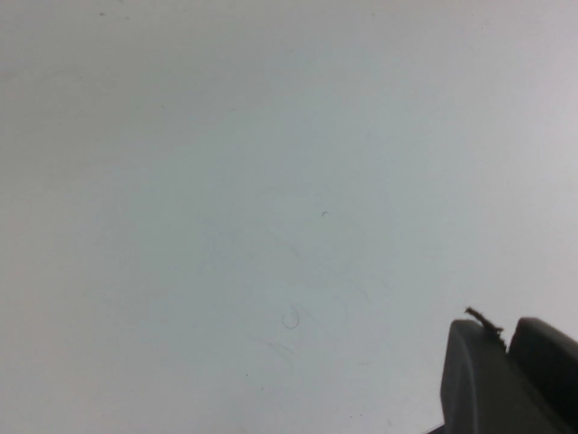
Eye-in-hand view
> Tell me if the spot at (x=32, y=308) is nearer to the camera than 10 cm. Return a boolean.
False
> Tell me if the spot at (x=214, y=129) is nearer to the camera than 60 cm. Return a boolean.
True
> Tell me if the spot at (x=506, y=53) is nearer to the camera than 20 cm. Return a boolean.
False
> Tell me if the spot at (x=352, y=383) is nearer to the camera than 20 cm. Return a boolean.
False
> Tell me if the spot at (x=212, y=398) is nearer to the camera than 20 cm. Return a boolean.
False
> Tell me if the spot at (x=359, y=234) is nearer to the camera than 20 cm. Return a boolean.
False
